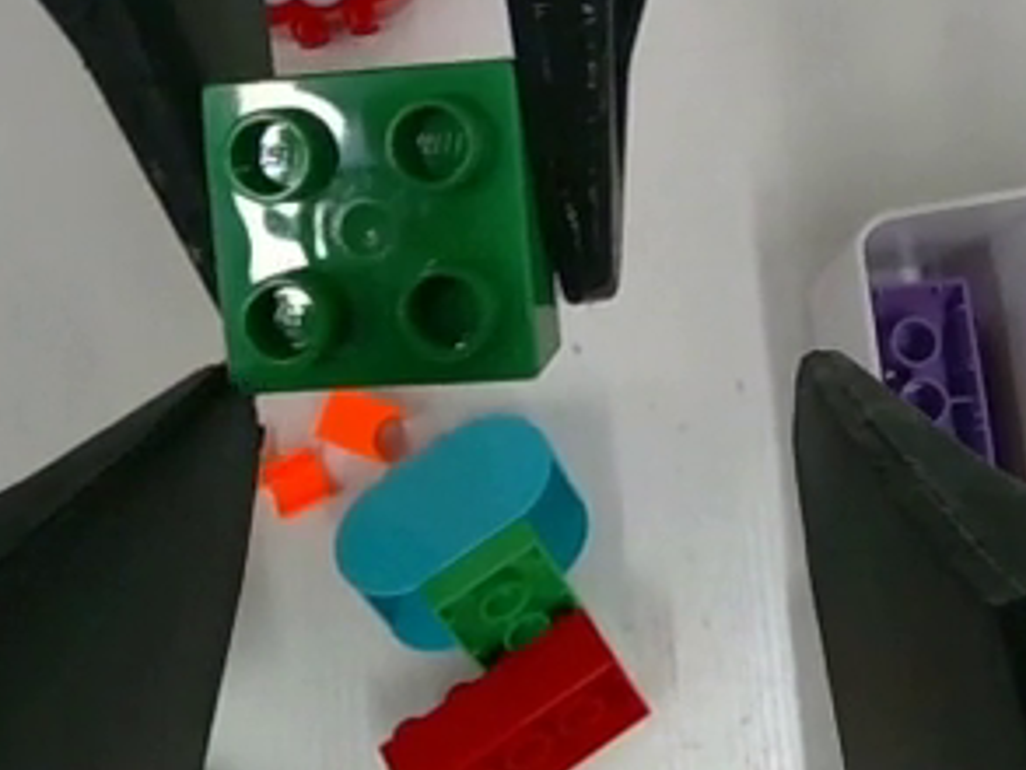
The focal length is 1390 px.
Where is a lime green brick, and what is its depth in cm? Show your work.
Position in the image: (502, 596)
Opposite edges: (448, 632), (553, 562)
Size in the image = √((553 − 448)² + (632 − 562)²) = 126 px
Physical size ≈ 3.2 cm
Depth = focal length × physical size / size in the image = 1390 × 3.2 / 126 = 35.3 cm
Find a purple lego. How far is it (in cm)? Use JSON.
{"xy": [929, 341], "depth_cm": 36.6}
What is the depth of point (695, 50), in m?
0.43
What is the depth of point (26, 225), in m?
0.41
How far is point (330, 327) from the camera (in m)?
0.13
